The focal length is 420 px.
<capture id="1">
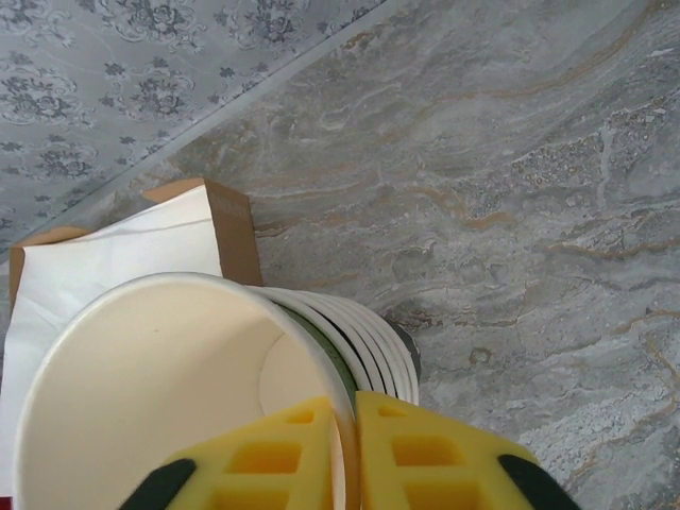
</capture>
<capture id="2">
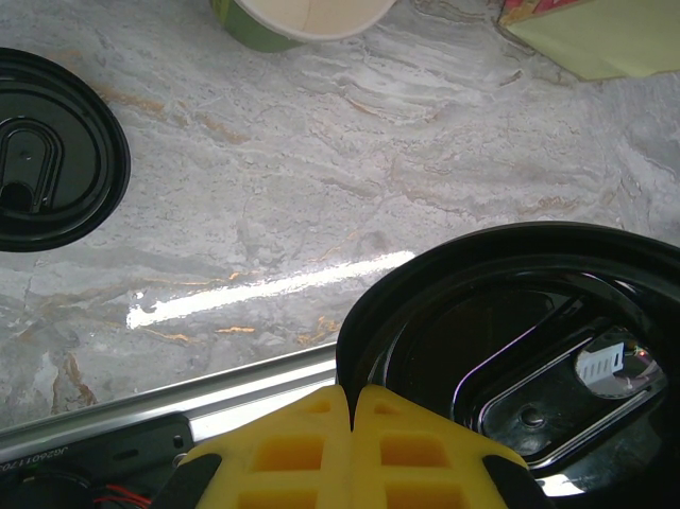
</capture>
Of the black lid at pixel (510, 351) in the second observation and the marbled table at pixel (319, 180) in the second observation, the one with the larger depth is the marbled table.
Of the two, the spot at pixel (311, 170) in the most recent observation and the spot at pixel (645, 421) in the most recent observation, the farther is the spot at pixel (311, 170) in the most recent observation.
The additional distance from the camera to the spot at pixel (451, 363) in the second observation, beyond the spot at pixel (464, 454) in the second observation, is 5.6 centimetres.
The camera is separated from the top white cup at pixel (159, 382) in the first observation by 13.0 centimetres.
